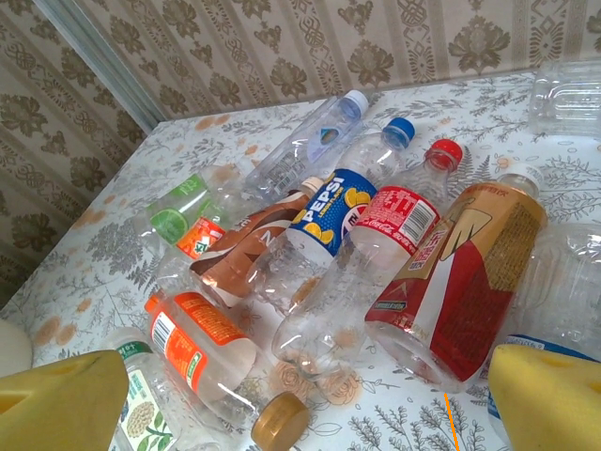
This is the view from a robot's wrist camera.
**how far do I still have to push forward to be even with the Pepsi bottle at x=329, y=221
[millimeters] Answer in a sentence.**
The forward distance from the fingertips along the approach axis to the Pepsi bottle at x=329, y=221 is 217 millimetres.

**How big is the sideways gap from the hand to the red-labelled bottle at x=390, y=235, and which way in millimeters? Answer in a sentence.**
The arm's lateral step to align the jaws with the red-labelled bottle at x=390, y=235 is 66 millimetres right.

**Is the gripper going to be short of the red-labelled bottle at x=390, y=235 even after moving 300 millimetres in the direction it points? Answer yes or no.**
no

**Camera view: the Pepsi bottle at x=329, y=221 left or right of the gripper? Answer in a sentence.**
The Pepsi bottle at x=329, y=221 is positioned to the gripper's right.

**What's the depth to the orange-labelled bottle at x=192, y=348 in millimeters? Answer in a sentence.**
Measured from the camera, the orange-labelled bottle at x=192, y=348 is 281 millimetres away.

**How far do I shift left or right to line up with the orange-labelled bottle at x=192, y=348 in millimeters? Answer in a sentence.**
The lateral move that lines the hand up with the orange-labelled bottle at x=192, y=348 is 85 millimetres left.

